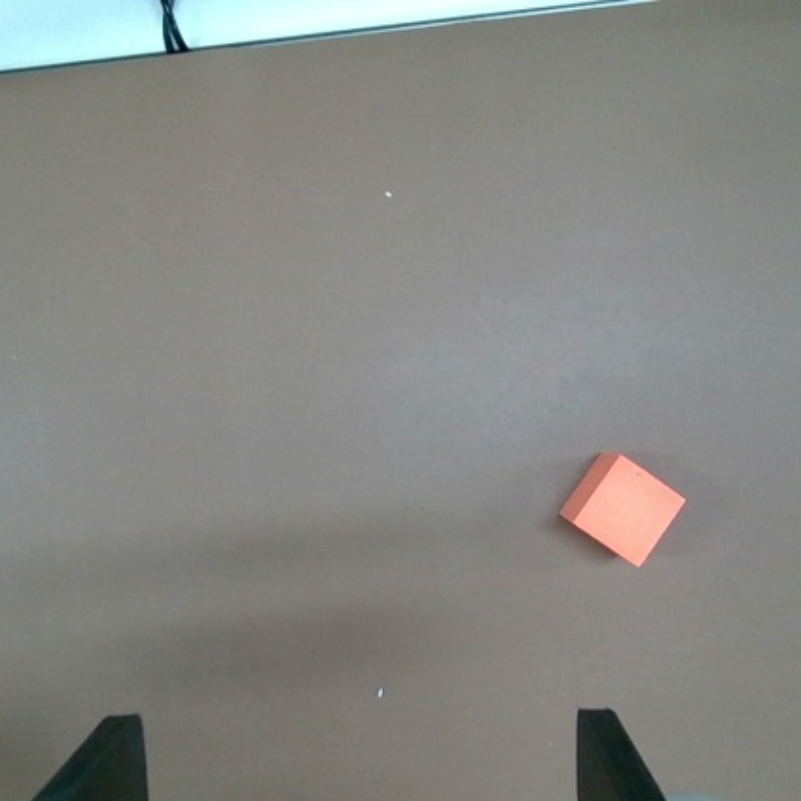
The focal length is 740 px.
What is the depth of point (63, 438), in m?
0.606
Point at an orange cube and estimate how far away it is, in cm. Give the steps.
Position in the image: (622, 502)
Edge pixels: (583, 479), (661, 533)
Span in the image = √((661 - 583)² + (533 - 479)²) = 95 px
Actual span ≈ 6.9 cm
Distance from the camera = focal length · actual span / span in the image = 740 · 6.9 / 95 = 53.7 cm
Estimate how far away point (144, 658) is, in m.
0.609
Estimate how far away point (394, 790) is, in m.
0.605
